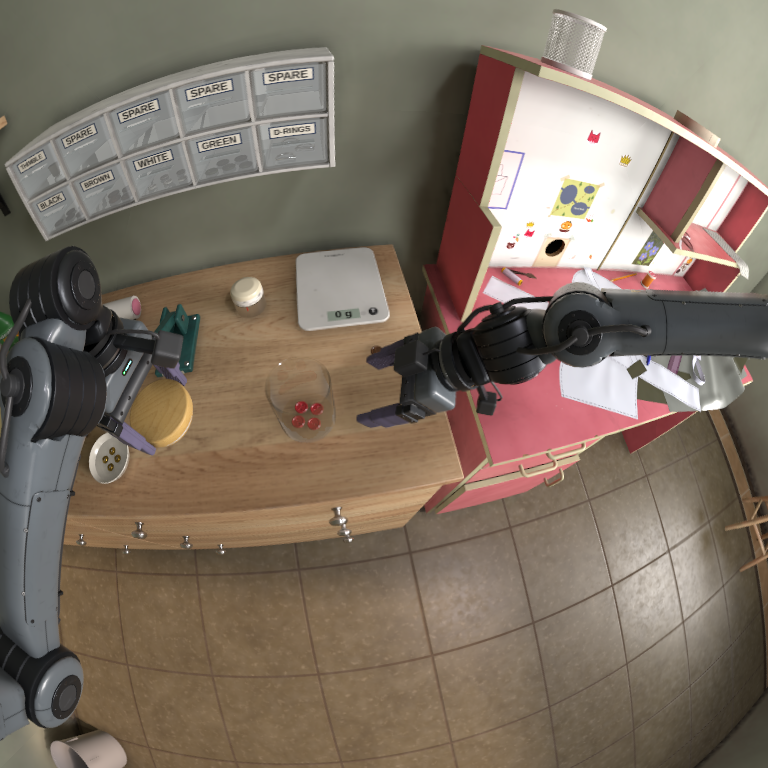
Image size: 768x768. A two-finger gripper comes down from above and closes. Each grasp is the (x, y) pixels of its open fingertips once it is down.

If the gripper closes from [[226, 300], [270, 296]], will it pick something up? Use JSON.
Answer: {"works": true}

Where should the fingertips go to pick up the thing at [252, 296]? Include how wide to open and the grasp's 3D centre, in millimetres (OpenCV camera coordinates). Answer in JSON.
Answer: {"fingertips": [[229, 305], [268, 290]], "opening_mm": 81, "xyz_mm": [-260, -165, 621]}

